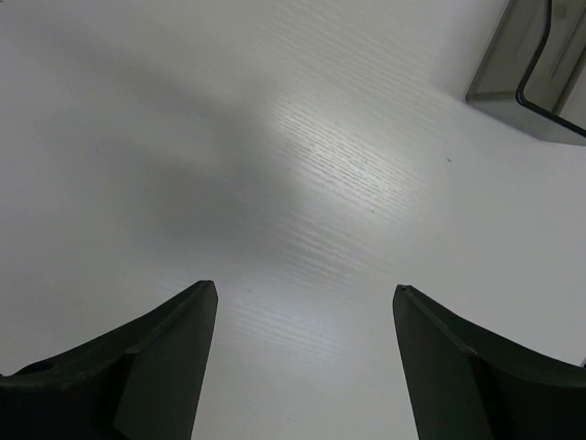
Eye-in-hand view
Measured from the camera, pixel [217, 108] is 26 cm away.
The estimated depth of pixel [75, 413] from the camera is 6 cm.
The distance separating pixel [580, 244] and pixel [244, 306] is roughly 26 cm.
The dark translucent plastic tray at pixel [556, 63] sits 27 cm from the camera.
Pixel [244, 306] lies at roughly 29 cm from the camera.
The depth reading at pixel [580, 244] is 31 cm.
